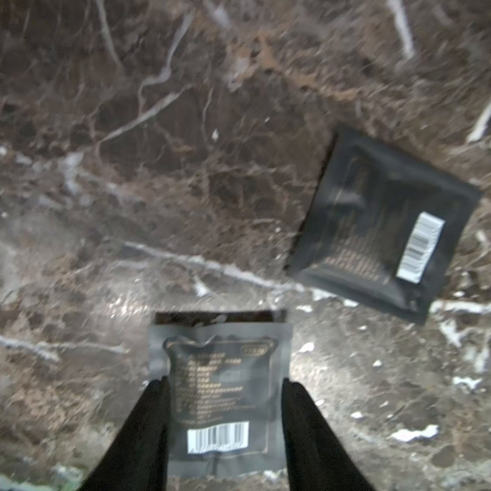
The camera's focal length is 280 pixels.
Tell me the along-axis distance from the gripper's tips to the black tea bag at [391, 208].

approx. 7.6 cm

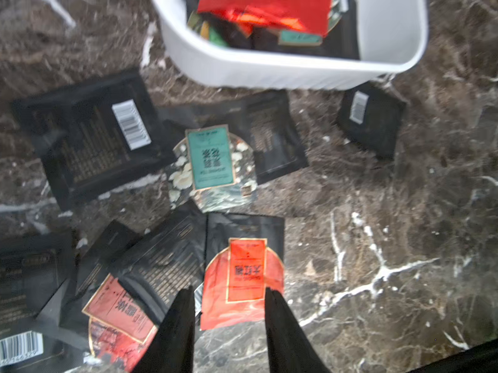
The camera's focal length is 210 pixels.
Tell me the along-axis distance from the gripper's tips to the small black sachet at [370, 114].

approx. 19.4 cm

